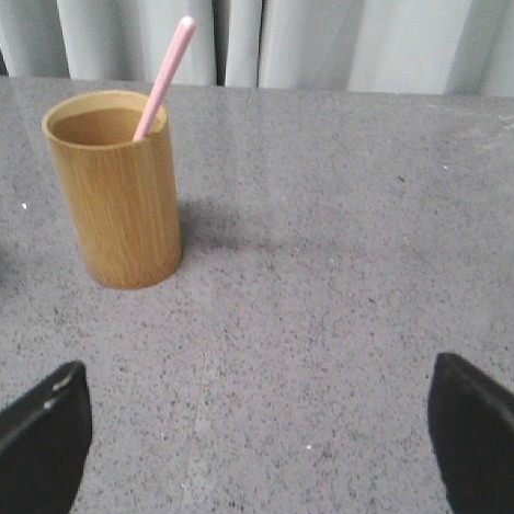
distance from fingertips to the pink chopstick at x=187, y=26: 9 inches.
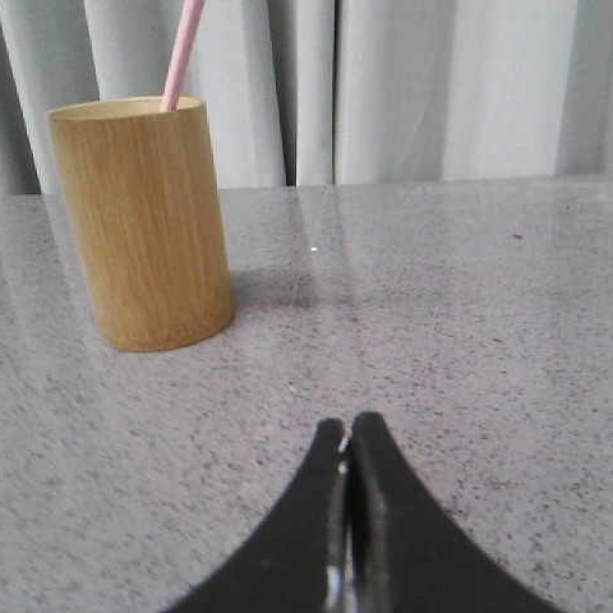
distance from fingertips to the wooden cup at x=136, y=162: 9 inches.
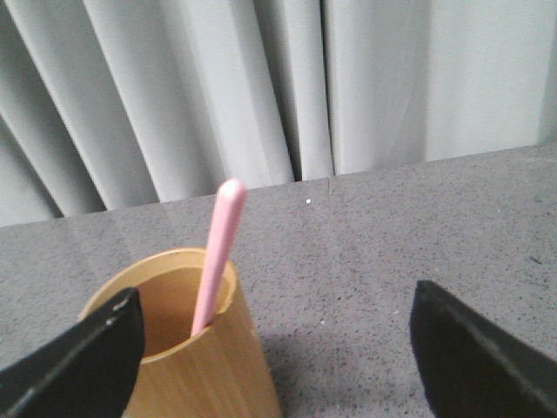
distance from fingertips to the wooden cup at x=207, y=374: 4 inches.
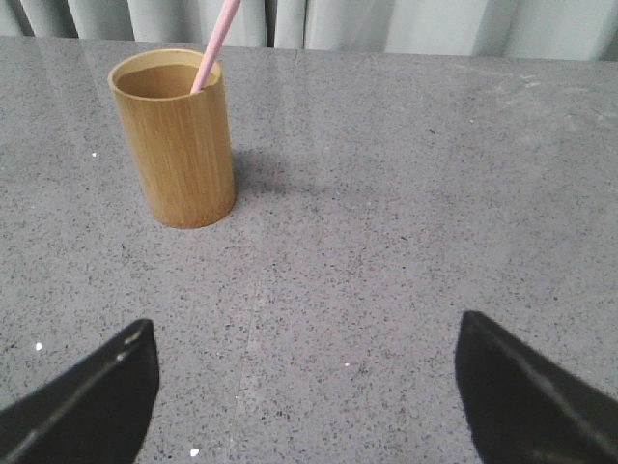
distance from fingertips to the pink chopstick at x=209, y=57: 10 inches.
